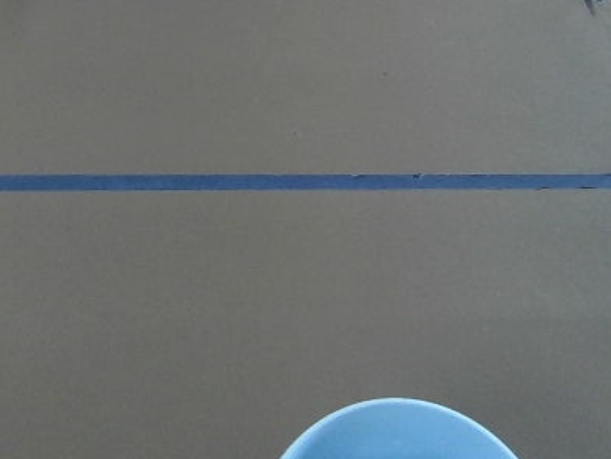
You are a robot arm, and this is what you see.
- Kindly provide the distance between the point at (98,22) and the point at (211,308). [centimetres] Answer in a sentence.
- The Euclidean distance from the point at (98,22) to the point at (211,308) measures 21 cm.
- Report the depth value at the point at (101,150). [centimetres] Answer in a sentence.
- In this image, the depth of the point at (101,150) is roughly 37 cm.
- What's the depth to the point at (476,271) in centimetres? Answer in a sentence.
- The camera depth at the point at (476,271) is 33 cm.
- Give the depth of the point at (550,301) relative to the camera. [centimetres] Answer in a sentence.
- The point at (550,301) has a depth from the camera of 33 cm.
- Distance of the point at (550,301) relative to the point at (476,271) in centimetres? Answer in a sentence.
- The distance of the point at (476,271) from the point at (550,301) is about 4 cm.
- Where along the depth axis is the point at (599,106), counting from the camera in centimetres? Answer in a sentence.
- The point at (599,106) appears at a camera distance of 41 cm.
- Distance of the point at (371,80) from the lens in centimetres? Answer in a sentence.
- The distance between the lens and the point at (371,80) is 41 cm.
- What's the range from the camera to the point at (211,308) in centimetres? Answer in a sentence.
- In camera coordinates, the point at (211,308) has a depth of 32 cm.
